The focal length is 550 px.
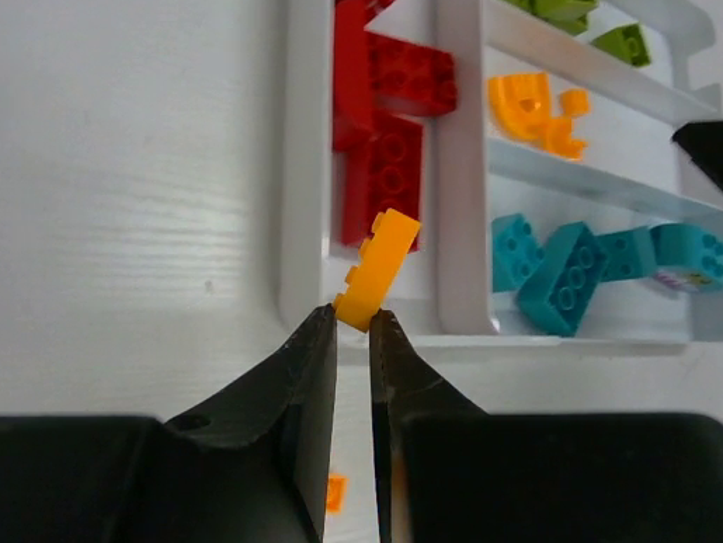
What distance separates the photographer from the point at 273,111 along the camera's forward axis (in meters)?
0.253

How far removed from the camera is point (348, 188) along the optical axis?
25.5 centimetres

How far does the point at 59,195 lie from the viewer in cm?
20.4

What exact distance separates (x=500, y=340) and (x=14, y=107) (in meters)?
0.215

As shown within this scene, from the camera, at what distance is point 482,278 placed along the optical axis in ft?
0.850

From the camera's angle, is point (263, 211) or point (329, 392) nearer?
point (329, 392)

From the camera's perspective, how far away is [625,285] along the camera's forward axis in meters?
0.375

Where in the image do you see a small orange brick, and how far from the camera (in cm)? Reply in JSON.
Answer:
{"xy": [378, 268], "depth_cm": 14.5}

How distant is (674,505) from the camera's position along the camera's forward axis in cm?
3.0

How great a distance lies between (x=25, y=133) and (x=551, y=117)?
27.9 cm

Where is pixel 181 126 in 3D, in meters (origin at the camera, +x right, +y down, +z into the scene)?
(-0.075, -0.060, 0.230)

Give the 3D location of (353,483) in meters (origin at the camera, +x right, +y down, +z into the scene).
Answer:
(-0.004, 0.097, 0.253)

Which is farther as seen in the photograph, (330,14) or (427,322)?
(427,322)

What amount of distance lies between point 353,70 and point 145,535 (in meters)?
0.227

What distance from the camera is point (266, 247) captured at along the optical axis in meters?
0.244

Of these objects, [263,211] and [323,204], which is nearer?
[323,204]

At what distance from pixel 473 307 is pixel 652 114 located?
0.889 ft

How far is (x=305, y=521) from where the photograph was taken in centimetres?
8.4
